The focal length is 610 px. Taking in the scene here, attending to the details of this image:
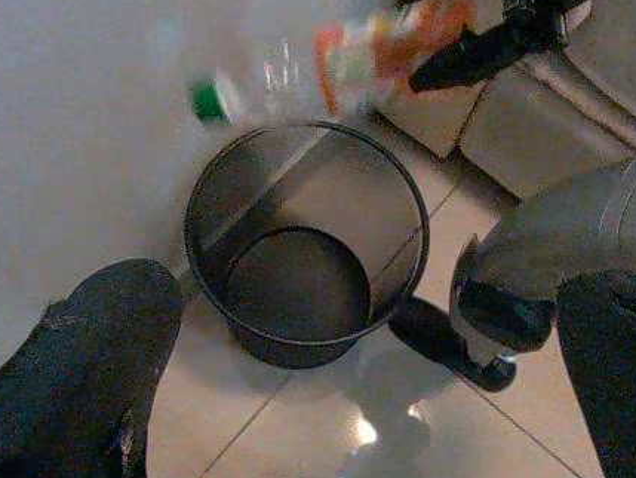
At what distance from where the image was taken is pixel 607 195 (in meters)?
0.36

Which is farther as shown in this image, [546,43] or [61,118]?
[61,118]

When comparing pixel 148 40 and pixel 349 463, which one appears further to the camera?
pixel 349 463

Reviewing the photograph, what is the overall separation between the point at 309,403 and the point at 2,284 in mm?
435

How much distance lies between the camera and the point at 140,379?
83 mm

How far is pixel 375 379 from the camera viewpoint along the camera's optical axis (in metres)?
0.83

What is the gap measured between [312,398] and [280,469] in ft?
0.32

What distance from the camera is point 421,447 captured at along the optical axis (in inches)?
31.65

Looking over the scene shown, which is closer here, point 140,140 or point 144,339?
point 144,339

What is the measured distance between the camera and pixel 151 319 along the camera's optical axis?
88 mm

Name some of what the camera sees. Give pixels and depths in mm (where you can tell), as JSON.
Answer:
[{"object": "black mesh waste bin", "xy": [304, 250]}, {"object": "bottle", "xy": [326, 55], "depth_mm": 370}]

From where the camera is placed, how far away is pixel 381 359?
84.3cm

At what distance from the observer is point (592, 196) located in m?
0.38

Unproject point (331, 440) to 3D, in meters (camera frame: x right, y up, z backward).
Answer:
(0.018, -0.267, -0.800)

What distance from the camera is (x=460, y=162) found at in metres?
0.96

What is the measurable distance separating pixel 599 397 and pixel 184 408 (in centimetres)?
75.1

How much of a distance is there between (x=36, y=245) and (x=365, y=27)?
326 mm

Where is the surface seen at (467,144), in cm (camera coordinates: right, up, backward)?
(22.7, 14.2, -91.7)
